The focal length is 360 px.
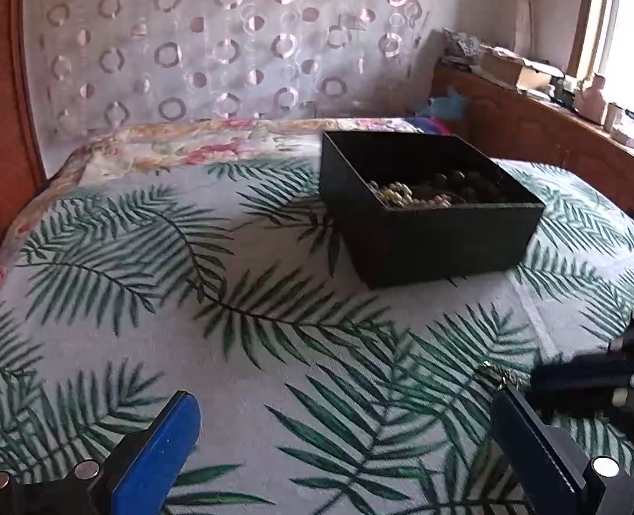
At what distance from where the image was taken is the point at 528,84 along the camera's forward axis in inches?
56.49

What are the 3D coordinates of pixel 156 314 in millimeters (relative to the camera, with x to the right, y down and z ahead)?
(-93, 31, 193)

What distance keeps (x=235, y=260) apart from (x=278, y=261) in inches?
1.11

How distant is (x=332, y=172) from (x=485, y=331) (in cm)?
14.9

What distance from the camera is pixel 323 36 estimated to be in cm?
178.2

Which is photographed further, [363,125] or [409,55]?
[409,55]

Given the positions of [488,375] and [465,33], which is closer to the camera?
[488,375]

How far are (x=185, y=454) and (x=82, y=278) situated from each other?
0.179 meters

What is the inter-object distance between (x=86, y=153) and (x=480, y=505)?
134.8 cm

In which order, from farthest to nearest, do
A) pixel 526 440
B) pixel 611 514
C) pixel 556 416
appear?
pixel 556 416 > pixel 526 440 > pixel 611 514

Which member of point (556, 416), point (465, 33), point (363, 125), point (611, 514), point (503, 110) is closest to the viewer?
point (611, 514)

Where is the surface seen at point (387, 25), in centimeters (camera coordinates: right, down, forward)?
(37.5, -136.8, 178.3)

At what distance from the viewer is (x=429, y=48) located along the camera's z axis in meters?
1.929

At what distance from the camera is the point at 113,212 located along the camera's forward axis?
282 mm

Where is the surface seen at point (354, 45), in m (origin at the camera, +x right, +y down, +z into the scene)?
(0.189, -1.234, 1.841)

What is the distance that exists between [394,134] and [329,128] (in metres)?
1.098

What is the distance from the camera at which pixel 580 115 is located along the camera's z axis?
130.1cm

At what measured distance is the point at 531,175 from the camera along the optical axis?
40.7 centimetres

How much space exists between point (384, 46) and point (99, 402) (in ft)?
7.289

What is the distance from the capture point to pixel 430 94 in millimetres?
2113

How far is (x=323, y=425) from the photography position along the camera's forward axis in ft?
0.480

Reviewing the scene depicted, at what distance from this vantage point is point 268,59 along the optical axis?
1.801m

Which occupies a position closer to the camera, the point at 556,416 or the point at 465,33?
the point at 556,416
